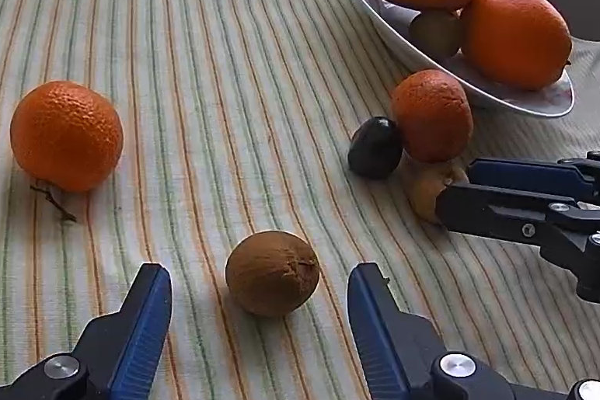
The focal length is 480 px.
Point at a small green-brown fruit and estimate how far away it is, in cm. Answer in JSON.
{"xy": [435, 31], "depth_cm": 25.8}
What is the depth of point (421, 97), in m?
0.182
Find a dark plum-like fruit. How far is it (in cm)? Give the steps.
Pixel: (375, 146)
Endpoints: (368, 180), (384, 116)
Size in the image = sqrt((384 - 368)^2 + (180 - 116)^2) = 66 px
Physical size ≈ 2.7 cm
Depth = focal length * physical size / size in the image = 480 * 2.7 / 66 = 19.6 cm
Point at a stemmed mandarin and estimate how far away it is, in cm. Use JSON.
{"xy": [66, 136], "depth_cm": 13.0}
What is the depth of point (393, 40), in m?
0.225
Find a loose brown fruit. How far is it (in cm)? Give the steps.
Pixel: (272, 274)
Endpoints: (234, 300), (311, 245)
Size in the image = sqrt((311 - 234)^2 + (300 - 245)^2) = 95 px
Physical size ≈ 2.7 cm
Depth = focal length * physical size / size in the image = 480 * 2.7 / 95 = 13.6 cm
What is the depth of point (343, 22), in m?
0.278
